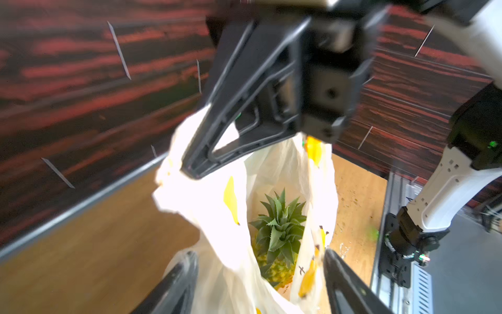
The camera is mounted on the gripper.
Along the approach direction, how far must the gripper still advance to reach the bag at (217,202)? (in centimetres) 2.1 cm
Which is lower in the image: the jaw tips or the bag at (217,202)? The jaw tips
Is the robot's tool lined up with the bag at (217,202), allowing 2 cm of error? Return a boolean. False
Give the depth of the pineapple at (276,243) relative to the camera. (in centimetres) 27.6 cm
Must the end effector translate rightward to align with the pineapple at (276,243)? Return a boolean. True
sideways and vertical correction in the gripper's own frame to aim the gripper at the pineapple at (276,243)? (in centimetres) Right 3.0 cm; down 14.7 cm
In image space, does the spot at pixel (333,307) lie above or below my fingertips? Below
